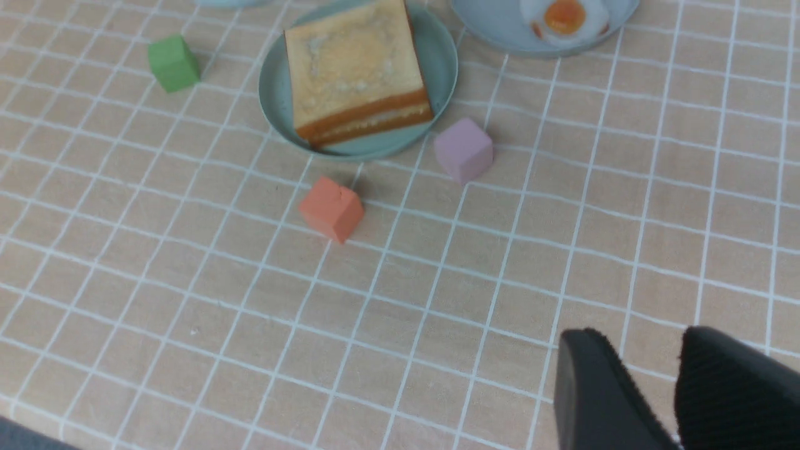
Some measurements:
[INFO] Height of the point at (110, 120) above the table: 0mm.
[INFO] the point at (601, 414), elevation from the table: 332mm.
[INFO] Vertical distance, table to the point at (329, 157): 19mm.
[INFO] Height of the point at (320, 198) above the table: 33mm.
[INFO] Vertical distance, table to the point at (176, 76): 17mm.
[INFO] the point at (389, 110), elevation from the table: 25mm.
